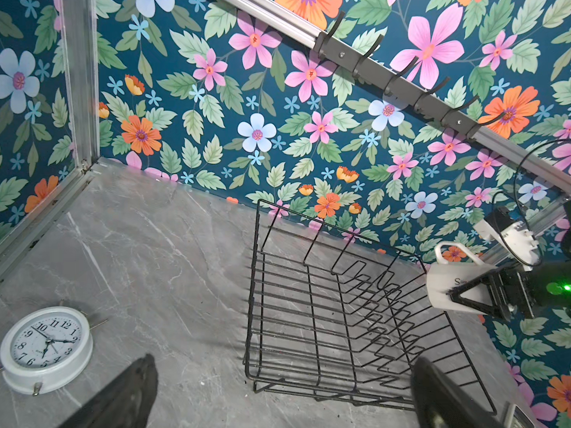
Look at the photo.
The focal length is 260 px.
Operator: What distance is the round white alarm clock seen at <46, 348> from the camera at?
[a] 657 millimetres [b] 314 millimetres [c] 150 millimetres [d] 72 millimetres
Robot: [b] 314 millimetres
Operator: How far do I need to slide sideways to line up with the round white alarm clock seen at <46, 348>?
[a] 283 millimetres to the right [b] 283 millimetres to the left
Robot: [b] 283 millimetres to the left
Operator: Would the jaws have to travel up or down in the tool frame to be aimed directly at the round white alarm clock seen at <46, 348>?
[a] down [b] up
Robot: [a] down
